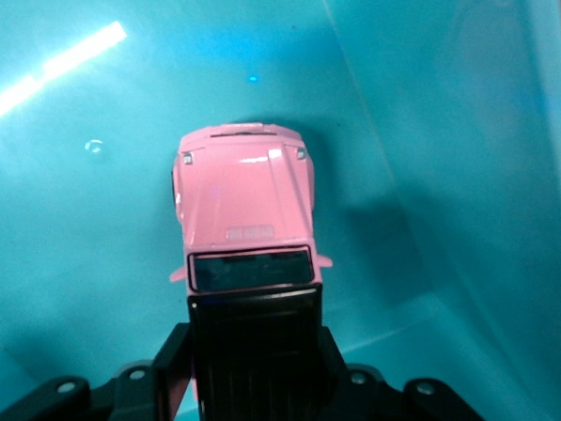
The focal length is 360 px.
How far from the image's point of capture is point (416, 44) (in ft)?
0.35

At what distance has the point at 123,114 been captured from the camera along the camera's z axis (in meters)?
0.15

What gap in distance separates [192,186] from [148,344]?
111 millimetres

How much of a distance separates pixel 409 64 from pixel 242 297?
9.6cm

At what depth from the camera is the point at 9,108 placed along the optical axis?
15.1 cm

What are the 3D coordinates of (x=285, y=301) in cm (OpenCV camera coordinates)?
(0.2, 3.3, 13.2)

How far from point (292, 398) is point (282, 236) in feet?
0.21

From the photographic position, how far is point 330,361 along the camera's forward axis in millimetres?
129

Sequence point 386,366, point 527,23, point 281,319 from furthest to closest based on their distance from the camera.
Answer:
point 386,366, point 281,319, point 527,23

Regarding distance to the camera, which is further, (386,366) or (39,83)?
(386,366)

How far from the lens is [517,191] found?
0.10 metres

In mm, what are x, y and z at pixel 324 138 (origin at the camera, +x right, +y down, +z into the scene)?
(20, -32, 163)

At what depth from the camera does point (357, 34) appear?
0.14 meters

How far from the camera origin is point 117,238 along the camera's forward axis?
175 mm

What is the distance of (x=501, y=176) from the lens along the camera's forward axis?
100mm

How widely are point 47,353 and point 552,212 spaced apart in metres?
0.24

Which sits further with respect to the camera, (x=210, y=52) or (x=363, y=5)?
(x=210, y=52)

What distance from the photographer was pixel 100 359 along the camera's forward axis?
0.657 feet

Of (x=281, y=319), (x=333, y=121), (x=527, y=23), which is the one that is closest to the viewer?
(x=527, y=23)

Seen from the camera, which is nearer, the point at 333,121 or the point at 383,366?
the point at 333,121

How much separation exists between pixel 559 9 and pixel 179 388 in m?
0.17

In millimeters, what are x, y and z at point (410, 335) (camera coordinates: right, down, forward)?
(69, 66, 193)

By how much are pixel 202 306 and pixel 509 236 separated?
10.1cm
